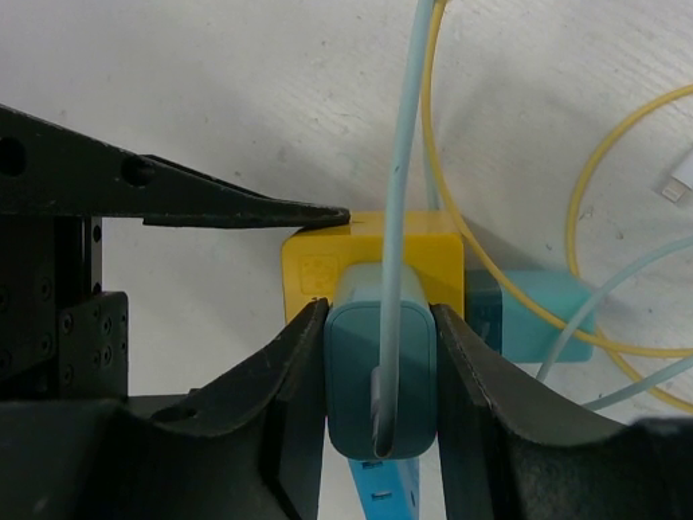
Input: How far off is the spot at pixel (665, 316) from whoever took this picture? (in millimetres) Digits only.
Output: 194
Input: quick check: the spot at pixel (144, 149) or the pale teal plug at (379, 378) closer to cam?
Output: pale teal plug at (379, 378)
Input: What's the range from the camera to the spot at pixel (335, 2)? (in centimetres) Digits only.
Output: 23.0
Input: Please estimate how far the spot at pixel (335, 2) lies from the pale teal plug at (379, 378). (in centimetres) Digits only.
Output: 17.6
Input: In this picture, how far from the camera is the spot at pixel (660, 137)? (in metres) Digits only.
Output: 0.182
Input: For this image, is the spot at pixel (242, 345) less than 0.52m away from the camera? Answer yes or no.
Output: yes
